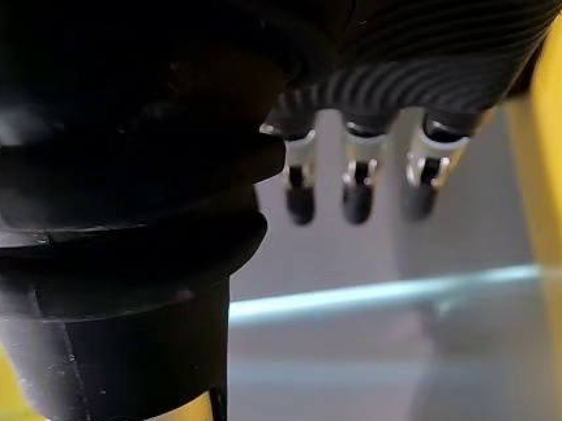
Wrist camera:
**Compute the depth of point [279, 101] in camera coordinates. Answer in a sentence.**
Looking through the camera, point [279, 101] is about 10.3 centimetres away.

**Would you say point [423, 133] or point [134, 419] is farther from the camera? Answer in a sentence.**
From the camera's viewpoint, the farther of point [423, 133] and point [134, 419] is point [423, 133].

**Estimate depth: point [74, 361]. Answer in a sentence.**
From where the picture was taken, point [74, 361] is about 6.8 centimetres away.

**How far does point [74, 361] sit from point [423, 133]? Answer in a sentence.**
In the real scene, point [423, 133] and point [74, 361] are separated by 13.0 centimetres, point to point.

